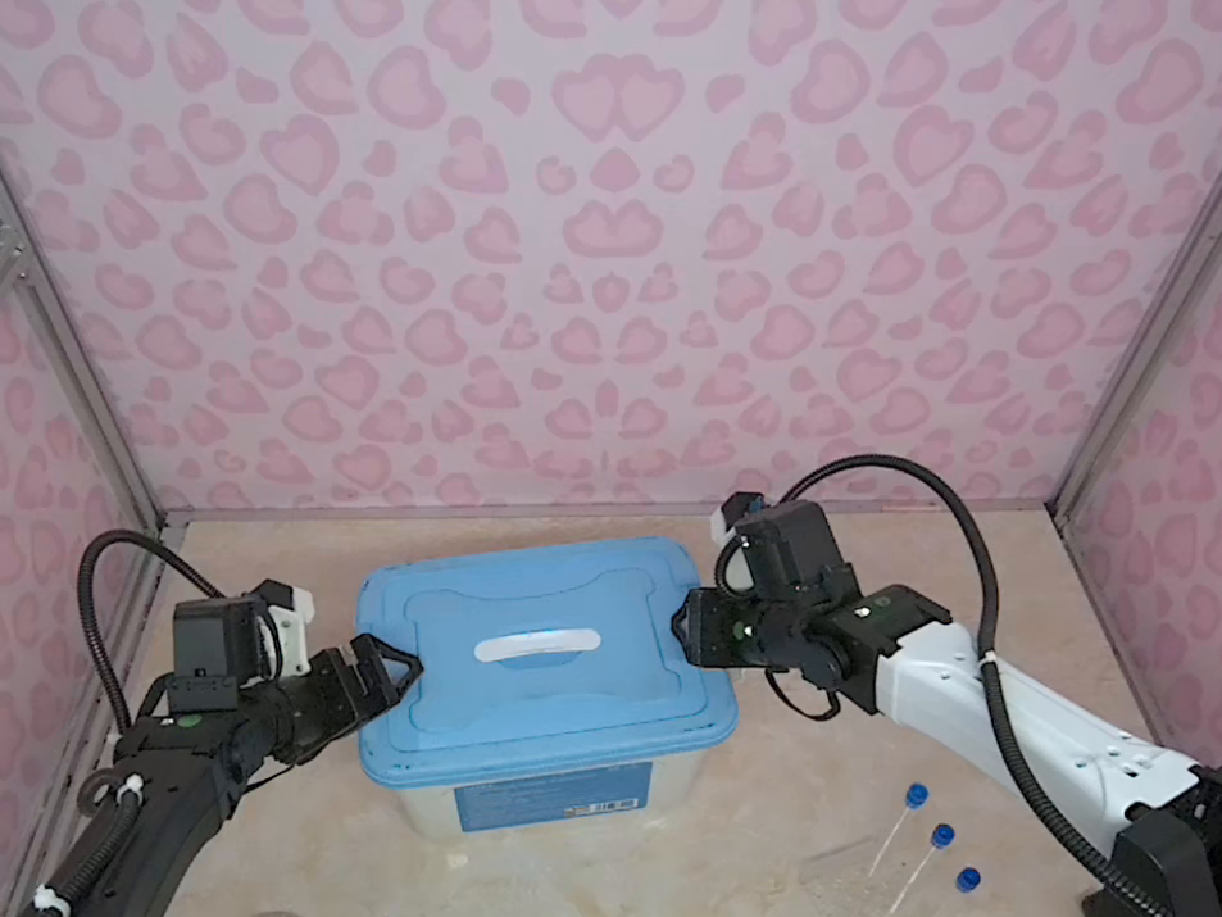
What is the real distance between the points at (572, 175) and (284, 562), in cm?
57.3
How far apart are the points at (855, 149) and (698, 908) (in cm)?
74.1
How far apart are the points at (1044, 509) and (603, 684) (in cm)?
74.8
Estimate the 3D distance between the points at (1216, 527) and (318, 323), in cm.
98.3
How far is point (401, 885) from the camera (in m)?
0.92
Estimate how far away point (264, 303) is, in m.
1.04
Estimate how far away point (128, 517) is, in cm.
122.7
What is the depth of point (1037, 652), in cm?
109.6
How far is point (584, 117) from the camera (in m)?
0.90
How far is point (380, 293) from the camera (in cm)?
103.1
